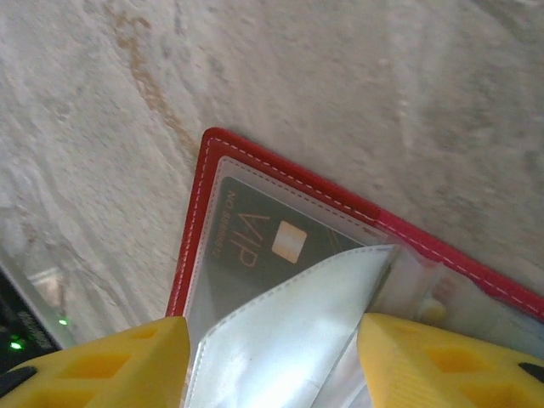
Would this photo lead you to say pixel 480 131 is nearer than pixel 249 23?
Yes

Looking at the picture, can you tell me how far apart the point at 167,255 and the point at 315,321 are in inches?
2.97

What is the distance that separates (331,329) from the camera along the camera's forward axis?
0.317 ft

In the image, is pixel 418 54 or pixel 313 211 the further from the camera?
pixel 313 211

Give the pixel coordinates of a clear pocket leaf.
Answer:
(289, 331)

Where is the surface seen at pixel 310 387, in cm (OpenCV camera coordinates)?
(1.2, 5.9, 10.7)

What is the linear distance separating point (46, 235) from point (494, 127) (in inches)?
9.76

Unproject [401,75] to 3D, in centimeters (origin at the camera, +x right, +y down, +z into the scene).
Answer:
(2.9, -2.9, 7.5)

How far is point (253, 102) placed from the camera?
0.324ft

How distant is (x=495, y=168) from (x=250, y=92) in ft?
0.218

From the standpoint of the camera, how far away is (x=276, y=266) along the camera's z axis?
4.19 inches

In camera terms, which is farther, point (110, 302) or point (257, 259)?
point (110, 302)

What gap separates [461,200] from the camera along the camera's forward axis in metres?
0.074

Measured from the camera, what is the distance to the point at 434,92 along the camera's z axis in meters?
0.072

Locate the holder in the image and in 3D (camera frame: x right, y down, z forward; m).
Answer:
(191, 247), at (-0.032, 0.017, 0.131)

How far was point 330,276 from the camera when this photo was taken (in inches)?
3.62

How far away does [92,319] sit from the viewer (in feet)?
0.688

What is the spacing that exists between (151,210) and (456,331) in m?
0.119

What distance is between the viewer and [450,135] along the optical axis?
0.072 meters
